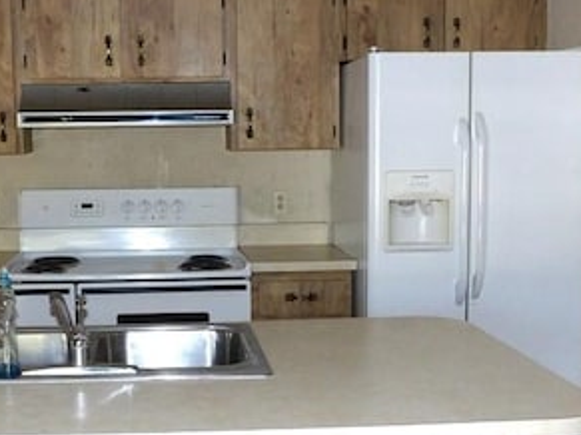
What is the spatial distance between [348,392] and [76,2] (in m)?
2.71

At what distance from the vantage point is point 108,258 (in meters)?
4.13

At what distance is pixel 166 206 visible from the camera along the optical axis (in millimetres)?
4396

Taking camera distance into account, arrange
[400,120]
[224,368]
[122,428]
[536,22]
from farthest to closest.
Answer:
1. [536,22]
2. [400,120]
3. [224,368]
4. [122,428]

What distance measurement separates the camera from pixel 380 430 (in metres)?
1.67

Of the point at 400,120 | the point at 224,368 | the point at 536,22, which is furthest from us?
the point at 536,22

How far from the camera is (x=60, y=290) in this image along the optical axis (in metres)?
3.64

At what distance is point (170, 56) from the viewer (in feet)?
13.3

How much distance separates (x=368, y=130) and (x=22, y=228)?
181 centimetres

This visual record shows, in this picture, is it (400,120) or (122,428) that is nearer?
(122,428)

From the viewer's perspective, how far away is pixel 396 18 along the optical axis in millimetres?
4191

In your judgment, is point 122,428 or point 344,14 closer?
point 122,428

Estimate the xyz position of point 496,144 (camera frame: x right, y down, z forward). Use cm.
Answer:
(80, -29, 363)

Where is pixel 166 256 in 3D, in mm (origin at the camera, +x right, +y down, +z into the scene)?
(-585, 183, 4193)

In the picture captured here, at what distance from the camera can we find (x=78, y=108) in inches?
155

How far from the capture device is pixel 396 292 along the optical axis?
3.66m

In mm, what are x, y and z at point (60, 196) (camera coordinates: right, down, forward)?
(-1124, -103, 4321)

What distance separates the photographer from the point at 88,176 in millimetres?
4377

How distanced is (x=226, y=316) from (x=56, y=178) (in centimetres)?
122

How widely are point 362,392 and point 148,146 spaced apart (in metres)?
2.77

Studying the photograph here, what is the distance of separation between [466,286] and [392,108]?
768 mm

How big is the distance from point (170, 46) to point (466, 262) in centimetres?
162
